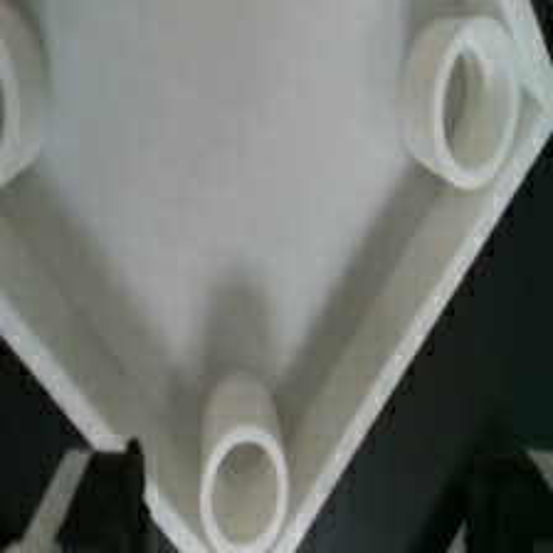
is pixel (x=460, y=430) behind pixel (x=178, y=72) depth-wise
True or false? true
Looking at this photo, is pixel (x=109, y=448) or pixel (x=356, y=223) farther from where the picture was taken? pixel (x=356, y=223)
Determine whether pixel (x=297, y=497) is located at a distance greater than 20 cm from the camera. True or false? false
Estimate how far from the lens pixel (x=45, y=420) is. 15.3 cm
Say the depth of pixel (x=487, y=154). 13.9 cm
